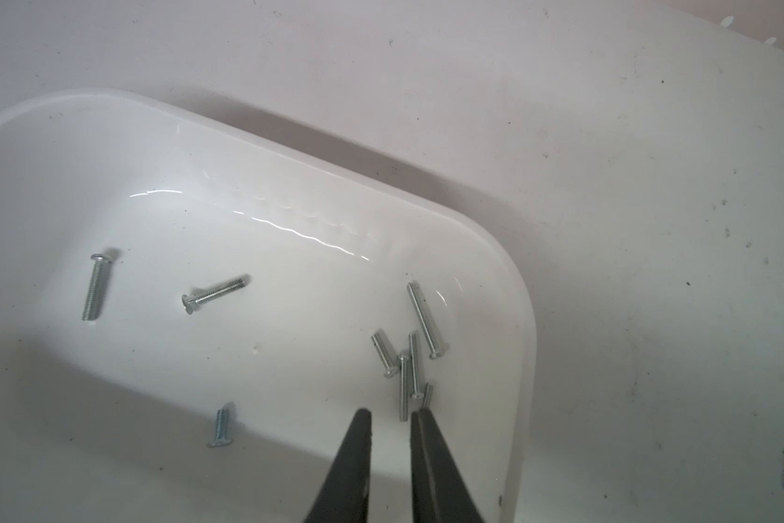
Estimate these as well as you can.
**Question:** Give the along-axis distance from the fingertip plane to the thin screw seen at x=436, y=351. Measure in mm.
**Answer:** 79 millimeters

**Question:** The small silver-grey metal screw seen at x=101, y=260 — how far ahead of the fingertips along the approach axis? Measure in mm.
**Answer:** 89 millimeters

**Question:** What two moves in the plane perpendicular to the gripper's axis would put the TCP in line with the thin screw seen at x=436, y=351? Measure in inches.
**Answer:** 1.1 inches to the right, 1.9 inches down

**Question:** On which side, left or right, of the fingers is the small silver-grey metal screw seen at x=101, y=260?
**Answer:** left

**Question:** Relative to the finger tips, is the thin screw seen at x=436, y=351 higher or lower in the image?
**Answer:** higher

